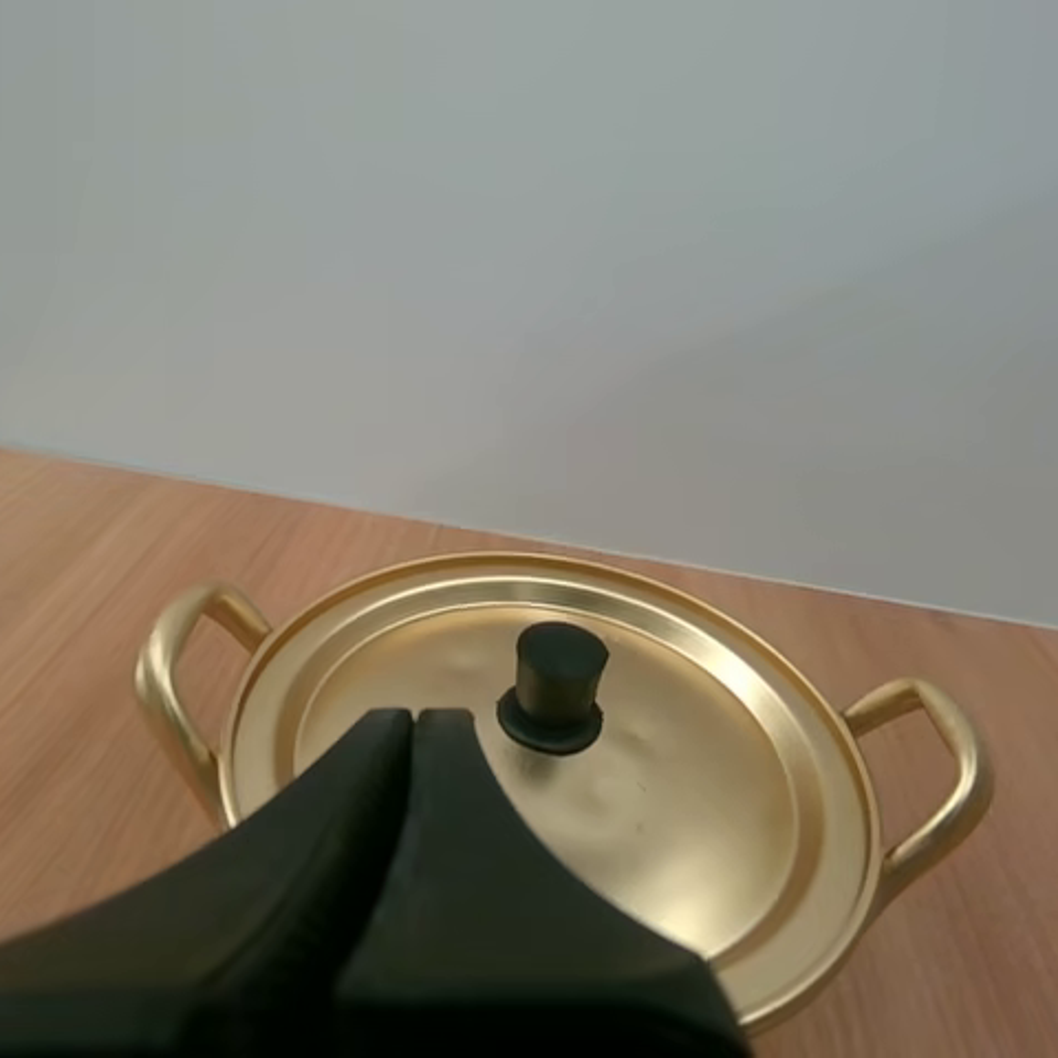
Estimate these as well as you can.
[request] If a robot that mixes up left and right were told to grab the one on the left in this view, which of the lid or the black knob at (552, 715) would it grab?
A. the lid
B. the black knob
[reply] A
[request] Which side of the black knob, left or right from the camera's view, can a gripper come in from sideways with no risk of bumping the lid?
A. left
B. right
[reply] A
